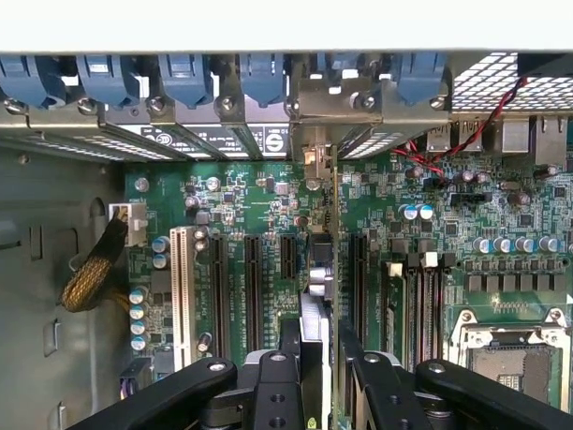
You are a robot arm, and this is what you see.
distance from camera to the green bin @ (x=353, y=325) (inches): Not in this picture
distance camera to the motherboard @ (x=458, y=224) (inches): 9
